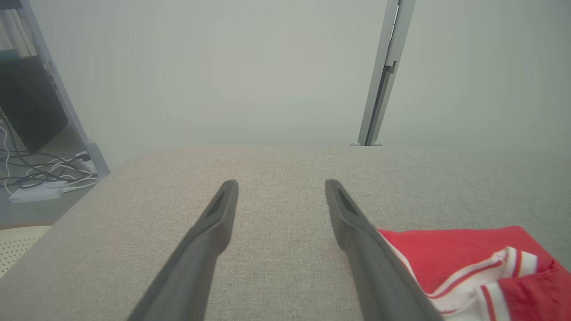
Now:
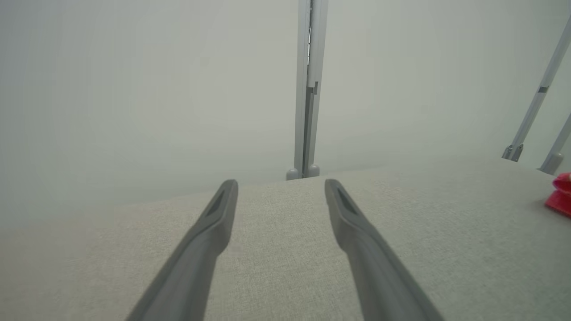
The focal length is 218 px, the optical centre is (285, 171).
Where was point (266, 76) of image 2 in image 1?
[349, 52]
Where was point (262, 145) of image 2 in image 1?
[333, 115]
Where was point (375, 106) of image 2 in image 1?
[451, 90]
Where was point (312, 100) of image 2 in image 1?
[387, 78]
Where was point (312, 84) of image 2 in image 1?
[390, 63]
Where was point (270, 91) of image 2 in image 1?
[349, 67]
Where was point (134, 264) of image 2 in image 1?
[253, 174]
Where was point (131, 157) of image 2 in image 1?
[228, 112]
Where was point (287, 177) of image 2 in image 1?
[349, 148]
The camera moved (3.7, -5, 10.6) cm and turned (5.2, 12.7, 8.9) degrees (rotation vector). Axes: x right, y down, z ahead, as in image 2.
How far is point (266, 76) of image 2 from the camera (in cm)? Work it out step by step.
Same point in image 1: (349, 52)
Lens distortion: small
Without the rotation = (349, 52) rotated by (-5.2, -12.7, -8.9) degrees = (281, 75)
Parallax in x = 281 - 266 = 15 px
Pixels from centre = 281 - 285 = -4 px
Depth = (focal length * move right - pixels from centre * move ahead) / parallax = (218 * 3.7 - (-4) * 10.6) / 15 = (806.6 - (-42.4)) / 15 = 849 / 15 = 56.6 cm
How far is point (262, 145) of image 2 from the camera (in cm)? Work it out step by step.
Same point in image 1: (333, 115)
Lens distortion: small
Without the rotation = (333, 115) rotated by (-5.2, -12.7, -8.9) degrees = (276, 134)
Parallax in x = 276 - 262 = 14 px
Pixels from centre = 276 - 285 = -9 px
Depth = (focal length * move right - pixels from centre * move ahead) / parallax = (218 * 3.7 - (-9) * 10.6) / 14 = (806.6 - (-95.4)) / 14 = 902 / 14 = 64.4 cm
